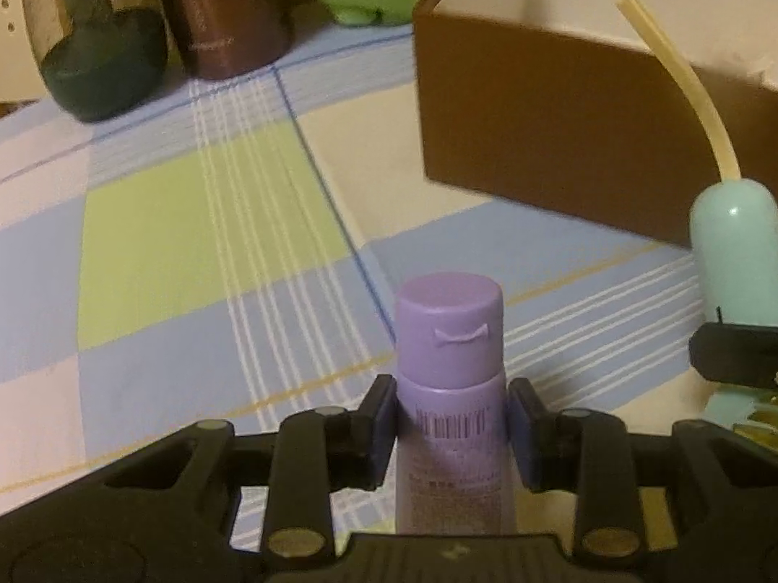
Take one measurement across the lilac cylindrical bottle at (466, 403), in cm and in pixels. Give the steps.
Real size ~ 2.7 cm
Edge pixels: (399, 404), (504, 403)
Size in the image = sqrt((504 - 399)**2 + (404 - 403)**2) = 105 px
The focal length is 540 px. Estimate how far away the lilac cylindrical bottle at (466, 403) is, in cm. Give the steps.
Distance = focal length * real size / size in the image = 540 * 2.7 / 105 = 13.9 cm
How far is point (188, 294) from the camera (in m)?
0.282
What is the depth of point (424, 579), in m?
0.053
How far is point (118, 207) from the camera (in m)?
0.326
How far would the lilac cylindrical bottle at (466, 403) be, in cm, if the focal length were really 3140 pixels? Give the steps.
Distance = focal length * real size / size in the image = 3140 * 2.7 / 105 = 80.7 cm
